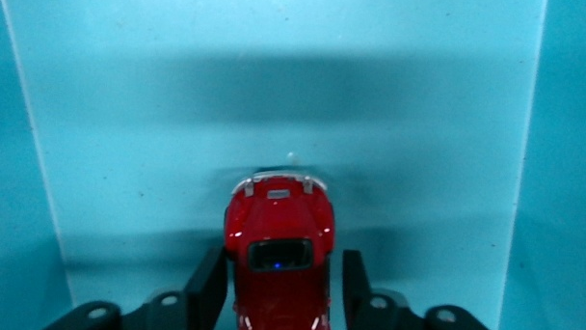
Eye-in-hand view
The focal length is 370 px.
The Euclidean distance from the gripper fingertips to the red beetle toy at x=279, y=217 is 32 millimeters.
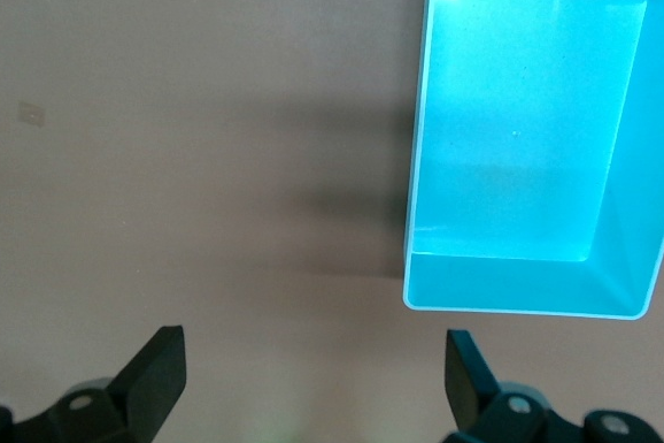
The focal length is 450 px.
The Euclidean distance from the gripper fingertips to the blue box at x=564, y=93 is 416 millimeters.
